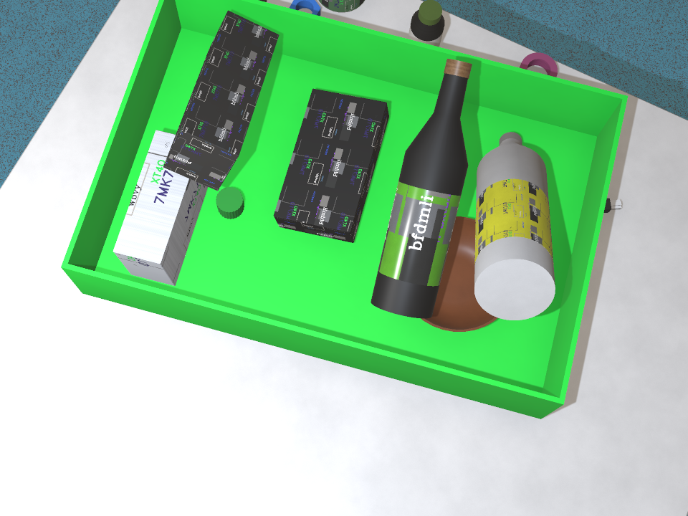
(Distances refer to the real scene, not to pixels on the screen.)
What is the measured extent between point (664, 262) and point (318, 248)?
0.45 metres

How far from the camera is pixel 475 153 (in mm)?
1385

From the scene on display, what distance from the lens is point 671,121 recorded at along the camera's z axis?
4.632 ft

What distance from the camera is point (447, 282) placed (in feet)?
4.36

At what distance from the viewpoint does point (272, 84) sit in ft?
4.61

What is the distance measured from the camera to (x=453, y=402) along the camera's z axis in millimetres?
1290

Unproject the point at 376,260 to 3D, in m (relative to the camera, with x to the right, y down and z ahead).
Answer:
(0.042, 0.003, 1.337)

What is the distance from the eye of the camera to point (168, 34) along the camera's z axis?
136.5 centimetres

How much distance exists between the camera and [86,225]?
123.3 centimetres

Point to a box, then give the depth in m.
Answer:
(222, 102), 1.213 m

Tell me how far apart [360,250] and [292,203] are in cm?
11.0

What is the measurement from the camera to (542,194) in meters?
1.23

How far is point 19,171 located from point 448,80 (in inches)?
22.81

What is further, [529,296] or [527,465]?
[527,465]

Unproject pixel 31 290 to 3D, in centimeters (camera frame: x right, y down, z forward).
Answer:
(-39.7, 4.1, 131.3)

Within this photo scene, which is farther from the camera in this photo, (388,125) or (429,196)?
(388,125)

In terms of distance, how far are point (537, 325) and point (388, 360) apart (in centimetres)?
23.1

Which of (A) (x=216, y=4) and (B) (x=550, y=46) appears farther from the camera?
(B) (x=550, y=46)
